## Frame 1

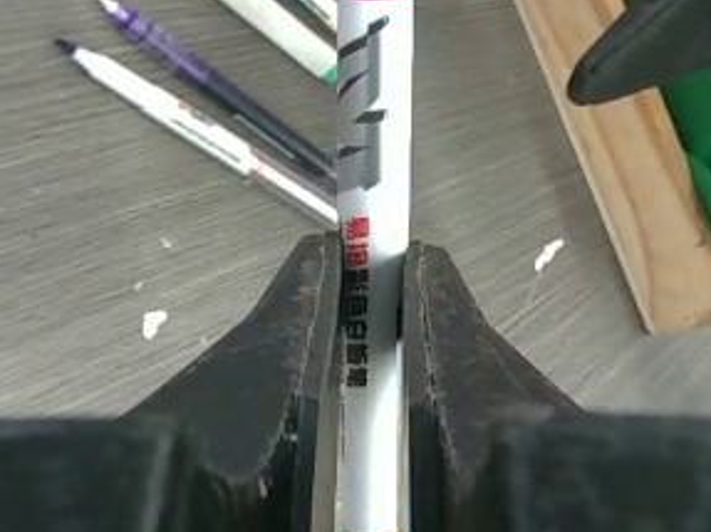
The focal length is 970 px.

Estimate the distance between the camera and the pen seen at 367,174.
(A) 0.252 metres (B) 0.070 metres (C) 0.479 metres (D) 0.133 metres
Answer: D
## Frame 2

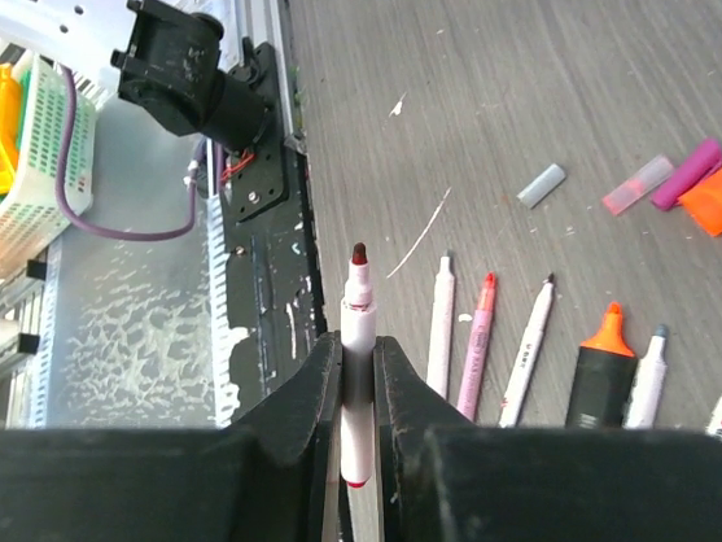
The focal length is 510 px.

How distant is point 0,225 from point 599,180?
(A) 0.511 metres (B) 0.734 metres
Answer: B
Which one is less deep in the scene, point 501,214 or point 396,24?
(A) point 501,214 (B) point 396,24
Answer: A
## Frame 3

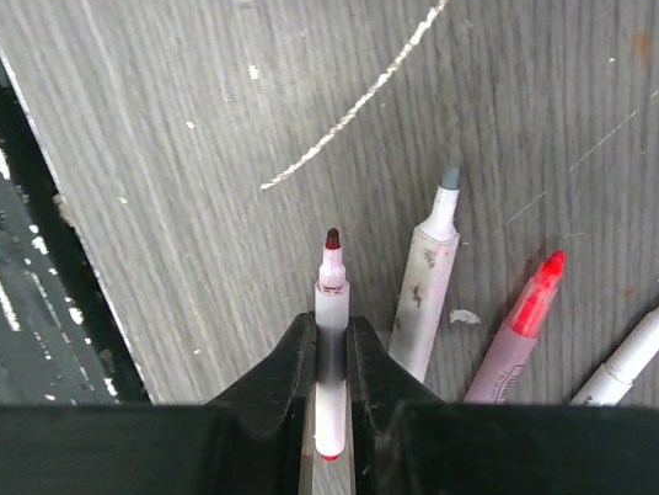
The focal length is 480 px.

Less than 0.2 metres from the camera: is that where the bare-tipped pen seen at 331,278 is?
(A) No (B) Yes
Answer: B
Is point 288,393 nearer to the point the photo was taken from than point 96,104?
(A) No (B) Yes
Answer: B
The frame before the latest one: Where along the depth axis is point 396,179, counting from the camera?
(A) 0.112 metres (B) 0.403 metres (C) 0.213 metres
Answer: B
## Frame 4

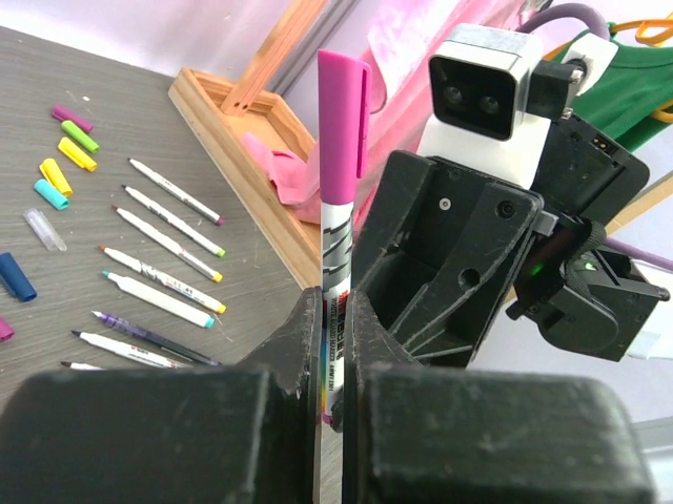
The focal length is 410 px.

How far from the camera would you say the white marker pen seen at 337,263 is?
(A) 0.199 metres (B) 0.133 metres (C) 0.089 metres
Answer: B
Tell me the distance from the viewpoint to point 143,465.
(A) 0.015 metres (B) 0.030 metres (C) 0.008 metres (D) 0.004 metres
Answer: B
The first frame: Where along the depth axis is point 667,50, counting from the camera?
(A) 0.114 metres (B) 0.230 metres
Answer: B
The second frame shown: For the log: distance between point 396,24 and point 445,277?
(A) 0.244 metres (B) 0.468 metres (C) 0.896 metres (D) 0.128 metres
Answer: A
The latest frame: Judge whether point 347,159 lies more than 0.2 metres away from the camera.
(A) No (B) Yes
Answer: A
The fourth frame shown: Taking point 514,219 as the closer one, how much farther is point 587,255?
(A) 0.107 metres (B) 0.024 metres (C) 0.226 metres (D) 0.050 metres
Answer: A
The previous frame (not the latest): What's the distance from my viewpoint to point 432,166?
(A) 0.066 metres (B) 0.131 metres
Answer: B
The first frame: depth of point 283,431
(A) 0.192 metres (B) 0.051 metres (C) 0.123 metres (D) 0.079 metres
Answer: D
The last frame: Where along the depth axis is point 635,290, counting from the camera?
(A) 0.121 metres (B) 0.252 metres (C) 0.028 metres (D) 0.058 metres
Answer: B
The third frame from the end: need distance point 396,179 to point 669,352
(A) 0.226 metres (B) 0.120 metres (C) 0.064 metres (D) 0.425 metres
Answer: A
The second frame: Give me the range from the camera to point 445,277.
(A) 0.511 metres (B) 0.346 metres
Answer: B
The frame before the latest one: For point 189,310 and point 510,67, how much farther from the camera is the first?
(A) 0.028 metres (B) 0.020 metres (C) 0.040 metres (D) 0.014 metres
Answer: C
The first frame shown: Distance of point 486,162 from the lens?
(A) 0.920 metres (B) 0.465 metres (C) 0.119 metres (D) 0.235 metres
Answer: B
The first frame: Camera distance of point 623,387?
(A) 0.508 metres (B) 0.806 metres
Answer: A
